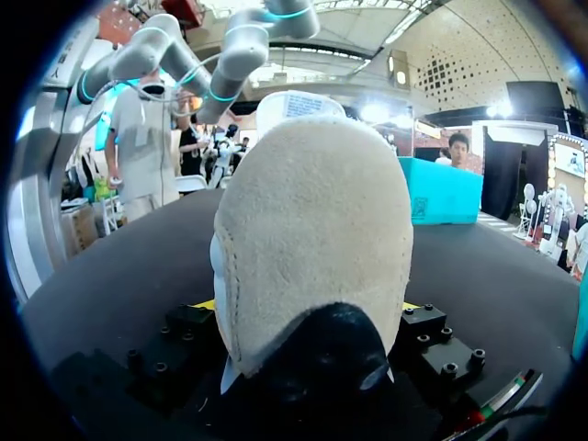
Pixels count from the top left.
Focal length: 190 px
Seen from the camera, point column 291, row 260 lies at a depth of 5.2 centimetres.
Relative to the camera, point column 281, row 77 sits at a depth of 530.3 centimetres.
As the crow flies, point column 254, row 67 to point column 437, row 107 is 726.7 centimetres.
